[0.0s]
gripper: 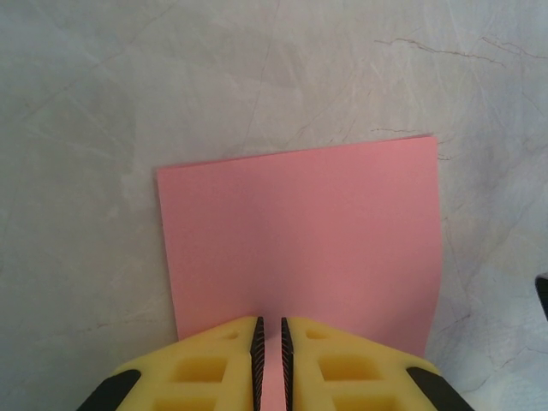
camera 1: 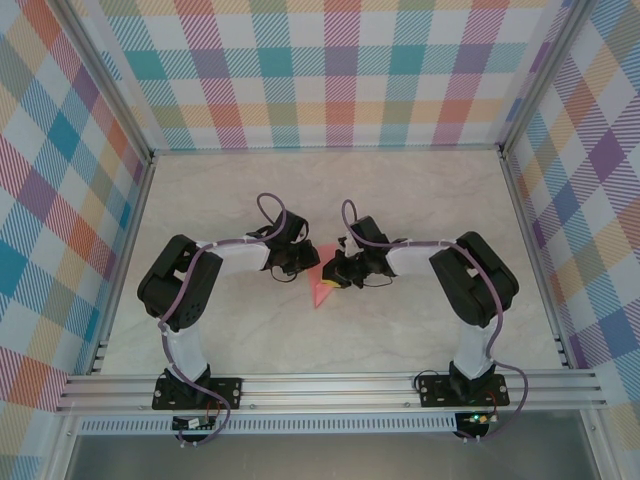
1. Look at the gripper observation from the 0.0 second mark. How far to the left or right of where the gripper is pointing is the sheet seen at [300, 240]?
About 8 mm right.
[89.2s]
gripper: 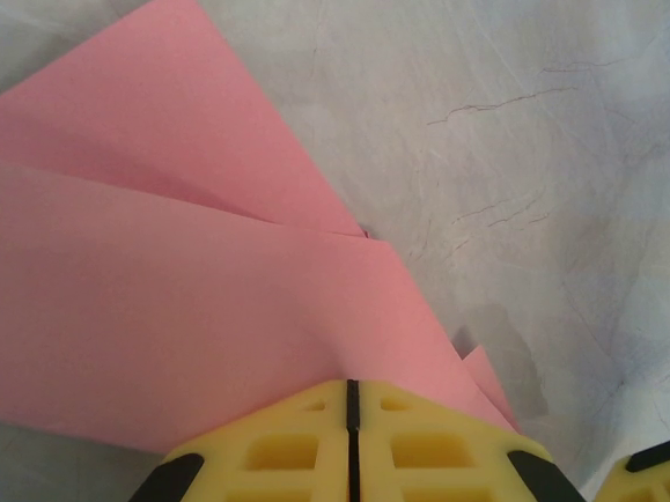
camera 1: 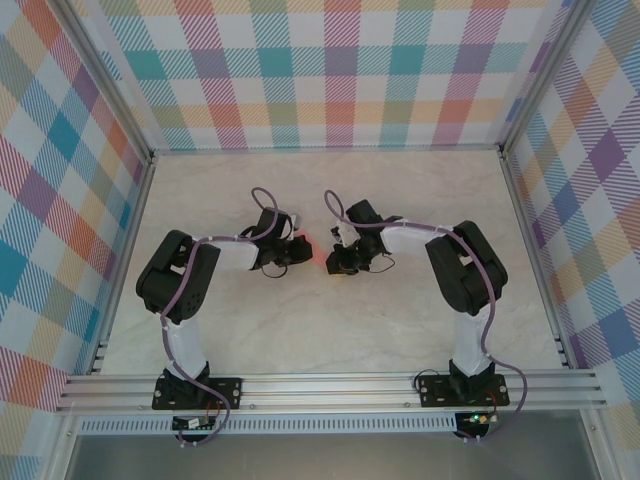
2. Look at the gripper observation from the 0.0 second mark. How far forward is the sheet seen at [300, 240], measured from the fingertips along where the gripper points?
12 mm or so.
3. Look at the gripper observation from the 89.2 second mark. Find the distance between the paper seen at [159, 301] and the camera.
74 mm, roughly.
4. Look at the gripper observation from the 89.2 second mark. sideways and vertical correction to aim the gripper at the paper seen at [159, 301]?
That's 32 mm left and 30 mm up.
